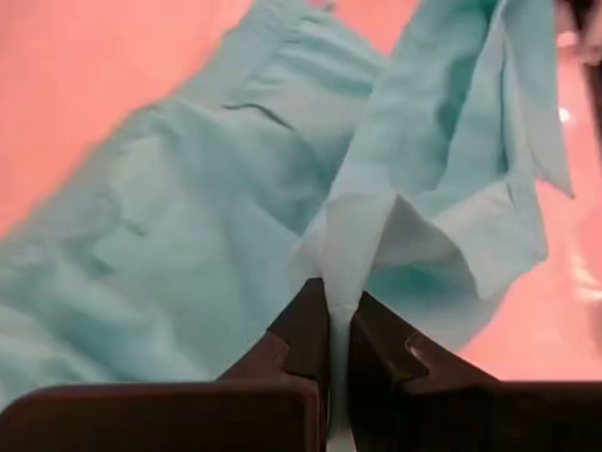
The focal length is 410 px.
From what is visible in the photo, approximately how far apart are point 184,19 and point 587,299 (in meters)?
0.461

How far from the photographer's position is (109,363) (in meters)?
0.258

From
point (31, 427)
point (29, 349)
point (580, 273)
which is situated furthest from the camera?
point (580, 273)

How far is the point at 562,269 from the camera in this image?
355 mm

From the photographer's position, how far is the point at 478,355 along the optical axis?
304 millimetres

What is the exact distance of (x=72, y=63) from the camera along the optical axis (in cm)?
36.4

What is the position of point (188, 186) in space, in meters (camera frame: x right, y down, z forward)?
(-0.089, -0.031, 0.321)

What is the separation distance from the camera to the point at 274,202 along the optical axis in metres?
0.324

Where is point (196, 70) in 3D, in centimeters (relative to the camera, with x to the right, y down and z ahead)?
(-10.0, -14.8, 38.6)

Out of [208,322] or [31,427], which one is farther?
[208,322]

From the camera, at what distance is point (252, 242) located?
30.7cm

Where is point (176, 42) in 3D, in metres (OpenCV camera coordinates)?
(-0.124, -0.182, 0.399)

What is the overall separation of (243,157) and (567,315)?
296 mm

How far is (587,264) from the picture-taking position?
363 mm

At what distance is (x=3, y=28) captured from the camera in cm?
36.8

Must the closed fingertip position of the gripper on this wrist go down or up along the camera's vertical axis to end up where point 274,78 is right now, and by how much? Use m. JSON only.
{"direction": "up", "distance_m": 0.160}

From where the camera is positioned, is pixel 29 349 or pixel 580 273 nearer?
pixel 29 349

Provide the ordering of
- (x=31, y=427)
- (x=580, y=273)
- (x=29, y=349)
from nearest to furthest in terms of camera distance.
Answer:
(x=31, y=427) → (x=29, y=349) → (x=580, y=273)

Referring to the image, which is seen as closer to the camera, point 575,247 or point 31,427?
point 31,427

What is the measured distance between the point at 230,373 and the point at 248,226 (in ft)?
0.836

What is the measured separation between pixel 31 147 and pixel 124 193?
90mm

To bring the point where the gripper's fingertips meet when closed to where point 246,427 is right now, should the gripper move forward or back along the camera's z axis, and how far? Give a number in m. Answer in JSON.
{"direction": "back", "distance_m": 0.074}

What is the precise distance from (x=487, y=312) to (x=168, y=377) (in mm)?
242

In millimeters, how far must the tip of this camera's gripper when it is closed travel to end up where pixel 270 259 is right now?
195

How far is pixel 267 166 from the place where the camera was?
1.096 feet

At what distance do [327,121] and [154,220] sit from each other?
0.562ft

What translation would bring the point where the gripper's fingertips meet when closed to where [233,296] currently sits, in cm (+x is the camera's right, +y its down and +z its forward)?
(-5.6, 3.0, 18.0)
